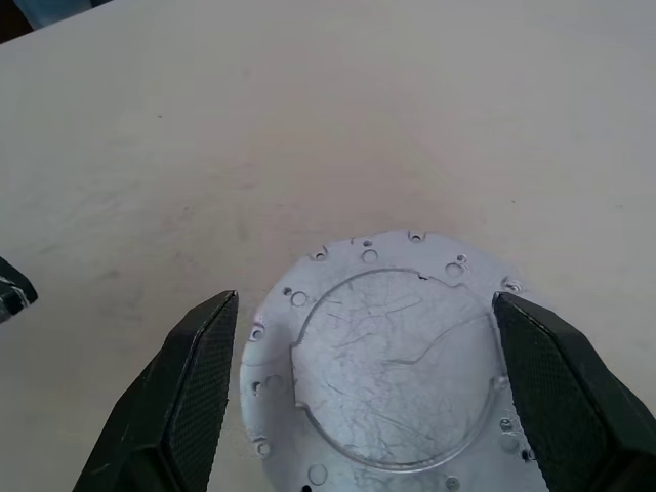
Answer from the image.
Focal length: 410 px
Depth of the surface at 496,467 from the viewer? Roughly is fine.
9 centimetres
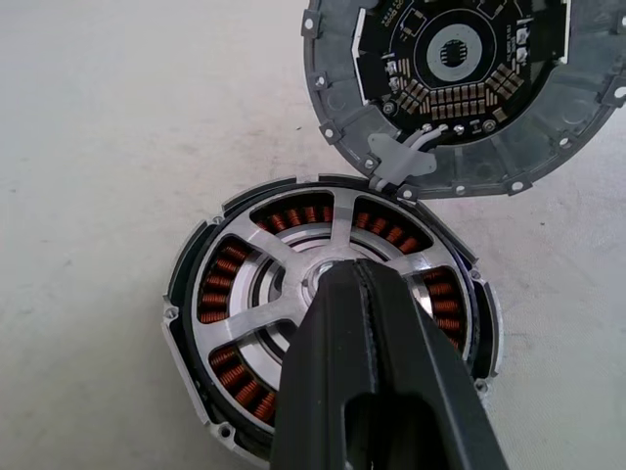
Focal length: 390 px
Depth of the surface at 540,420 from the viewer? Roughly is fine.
11 centimetres
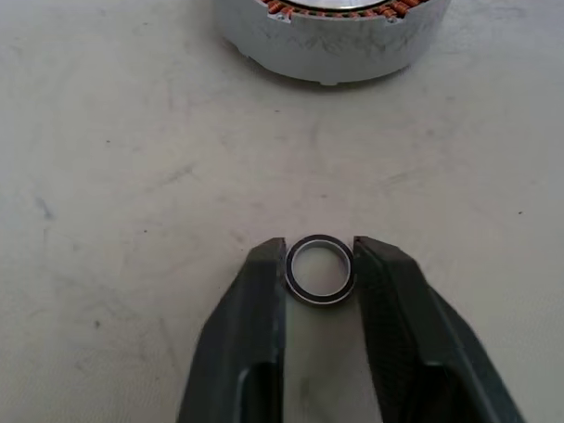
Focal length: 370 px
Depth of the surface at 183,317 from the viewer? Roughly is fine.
10 centimetres
